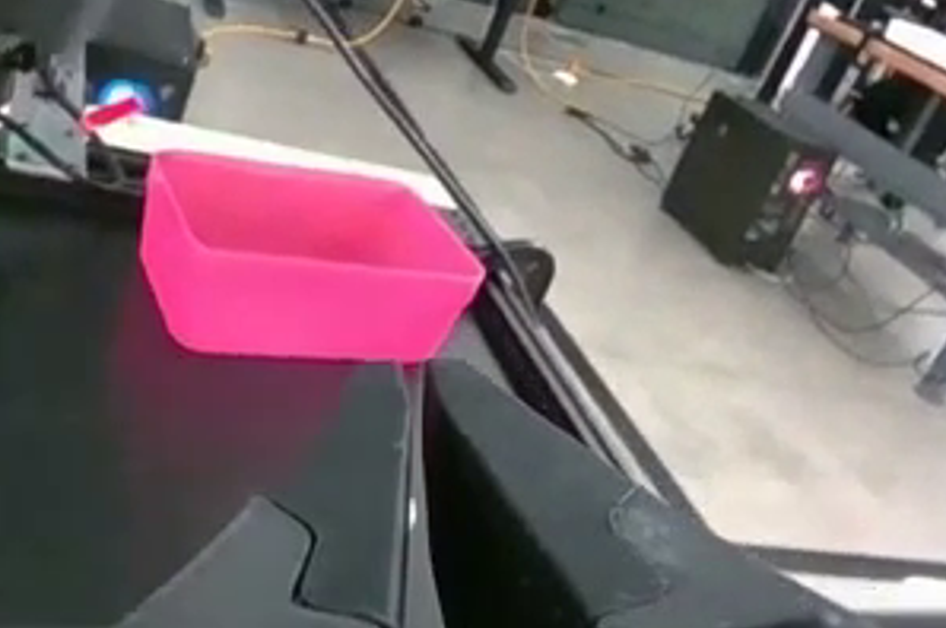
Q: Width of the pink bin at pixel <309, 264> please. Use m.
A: About 0.194m
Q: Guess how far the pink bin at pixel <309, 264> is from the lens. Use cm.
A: About 55.6cm
